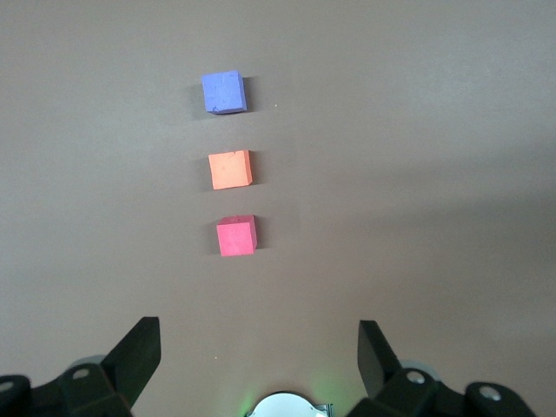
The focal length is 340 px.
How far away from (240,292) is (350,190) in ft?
0.982

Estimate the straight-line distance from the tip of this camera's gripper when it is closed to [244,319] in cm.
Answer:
56.0

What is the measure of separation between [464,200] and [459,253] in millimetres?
105

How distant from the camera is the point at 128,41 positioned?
59.1 cm

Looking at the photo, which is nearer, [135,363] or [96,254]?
[135,363]

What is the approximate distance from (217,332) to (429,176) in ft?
1.723

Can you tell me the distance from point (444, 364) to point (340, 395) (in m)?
0.231

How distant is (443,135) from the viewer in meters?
0.607

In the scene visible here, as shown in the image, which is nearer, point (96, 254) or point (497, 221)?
point (497, 221)

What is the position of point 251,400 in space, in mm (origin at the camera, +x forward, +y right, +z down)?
(739, -65, 417)

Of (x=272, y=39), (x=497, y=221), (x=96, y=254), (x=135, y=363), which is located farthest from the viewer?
(x=96, y=254)

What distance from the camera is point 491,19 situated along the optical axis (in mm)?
565

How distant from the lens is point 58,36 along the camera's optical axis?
0.592m

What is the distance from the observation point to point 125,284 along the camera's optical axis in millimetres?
689

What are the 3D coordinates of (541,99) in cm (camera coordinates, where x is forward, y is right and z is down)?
(58.9, 46.0, -19.9)

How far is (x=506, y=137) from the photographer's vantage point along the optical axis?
604mm

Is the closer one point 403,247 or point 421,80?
point 421,80

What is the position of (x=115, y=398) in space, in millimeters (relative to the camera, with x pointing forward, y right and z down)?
(87, -43, 48)

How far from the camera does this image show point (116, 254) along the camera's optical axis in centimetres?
67.6

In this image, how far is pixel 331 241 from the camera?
0.656 m

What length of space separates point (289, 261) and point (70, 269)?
1.477ft

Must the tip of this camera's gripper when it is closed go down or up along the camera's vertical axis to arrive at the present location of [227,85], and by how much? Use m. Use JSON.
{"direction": "up", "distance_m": 0.268}

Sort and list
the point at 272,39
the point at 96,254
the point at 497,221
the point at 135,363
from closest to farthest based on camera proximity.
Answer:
the point at 135,363 → the point at 272,39 → the point at 497,221 → the point at 96,254

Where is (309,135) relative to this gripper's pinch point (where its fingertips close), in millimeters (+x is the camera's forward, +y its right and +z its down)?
(451, 63, -202)

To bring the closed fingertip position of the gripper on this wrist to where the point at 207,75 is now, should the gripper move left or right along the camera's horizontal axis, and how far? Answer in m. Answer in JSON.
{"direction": "left", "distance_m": 0.109}

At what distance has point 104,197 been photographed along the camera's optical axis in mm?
652

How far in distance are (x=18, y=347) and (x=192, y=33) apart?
2.465 ft
